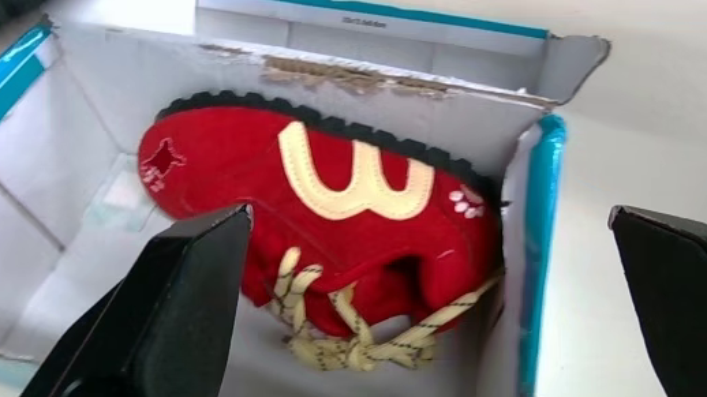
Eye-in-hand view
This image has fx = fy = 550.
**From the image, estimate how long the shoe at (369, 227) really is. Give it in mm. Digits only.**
134

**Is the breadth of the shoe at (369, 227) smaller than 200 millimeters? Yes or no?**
Yes.

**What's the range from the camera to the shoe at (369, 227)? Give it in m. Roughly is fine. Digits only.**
0.19

